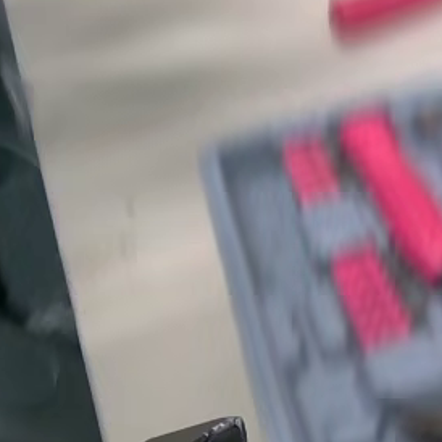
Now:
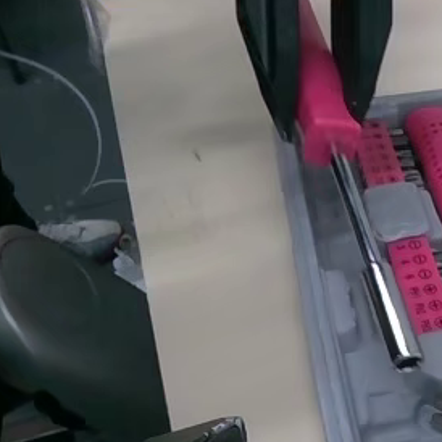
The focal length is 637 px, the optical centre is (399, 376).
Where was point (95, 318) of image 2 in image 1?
[55, 395]
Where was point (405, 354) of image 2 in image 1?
moved
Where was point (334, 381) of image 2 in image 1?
[281, 414]
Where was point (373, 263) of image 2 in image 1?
moved
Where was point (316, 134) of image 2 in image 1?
moved
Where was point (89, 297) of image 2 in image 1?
[46, 374]
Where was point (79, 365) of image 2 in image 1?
out of view
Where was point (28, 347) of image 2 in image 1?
out of view
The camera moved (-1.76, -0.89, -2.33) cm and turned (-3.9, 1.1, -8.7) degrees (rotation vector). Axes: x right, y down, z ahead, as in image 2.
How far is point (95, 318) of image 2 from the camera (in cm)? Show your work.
In image 1: (55, 395)
Lens distortion: small
With the camera's turn undone = (55, 395) rotated by (3.9, -1.1, 8.7) degrees = (42, 298)
Shift in x = 42 − 95 = -53 px
Pixels from centre = 42 − 399 = -357 px
Depth = (focal length × move right − pixels from centre × move ahead) / shift = (637 × (-1.76) − (-357) × (-2.33)) / (-53) = (-1121.12 − 831.81) / (-53) = -1952.93 / (-53) = 36.8 cm
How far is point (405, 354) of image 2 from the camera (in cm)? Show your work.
In image 1: it moved, so can't triangulate
Estimated depth ≈ 17.0 cm
